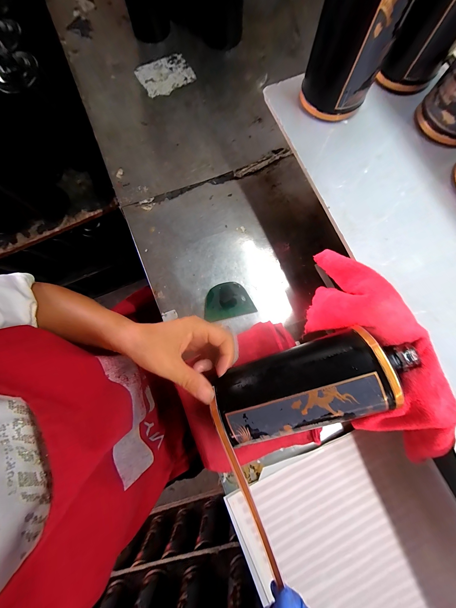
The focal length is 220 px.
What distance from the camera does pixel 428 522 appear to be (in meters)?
0.295

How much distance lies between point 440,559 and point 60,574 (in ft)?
1.452

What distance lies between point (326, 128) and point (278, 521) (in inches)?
20.47

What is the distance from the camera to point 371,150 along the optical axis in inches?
10.85

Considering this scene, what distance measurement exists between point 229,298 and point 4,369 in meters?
0.256

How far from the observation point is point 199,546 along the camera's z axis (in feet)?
1.957

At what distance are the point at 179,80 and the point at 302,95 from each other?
12.19 inches

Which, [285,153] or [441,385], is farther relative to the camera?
[285,153]

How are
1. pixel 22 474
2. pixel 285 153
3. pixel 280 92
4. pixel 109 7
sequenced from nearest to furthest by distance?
pixel 22 474 → pixel 280 92 → pixel 285 153 → pixel 109 7

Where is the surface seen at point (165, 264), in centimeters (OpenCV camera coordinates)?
(-10.4, -6.6, 36.7)

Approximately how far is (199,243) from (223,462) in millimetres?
321

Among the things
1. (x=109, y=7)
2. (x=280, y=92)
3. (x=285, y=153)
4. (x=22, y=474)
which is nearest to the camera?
(x=22, y=474)

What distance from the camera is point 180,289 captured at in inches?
14.18

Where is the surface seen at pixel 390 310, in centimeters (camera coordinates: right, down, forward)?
(15.1, 0.6, 20.5)

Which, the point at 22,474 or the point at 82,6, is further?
the point at 82,6

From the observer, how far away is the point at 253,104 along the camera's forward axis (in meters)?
0.425

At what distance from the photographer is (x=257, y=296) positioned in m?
0.359

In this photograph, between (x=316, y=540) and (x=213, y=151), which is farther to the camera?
(x=213, y=151)

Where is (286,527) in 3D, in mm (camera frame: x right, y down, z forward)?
(79, 300, 294)

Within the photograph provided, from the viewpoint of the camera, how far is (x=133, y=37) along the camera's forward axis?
455 mm

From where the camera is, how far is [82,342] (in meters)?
0.272

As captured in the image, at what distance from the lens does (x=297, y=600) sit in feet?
0.665

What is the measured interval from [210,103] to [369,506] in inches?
28.46
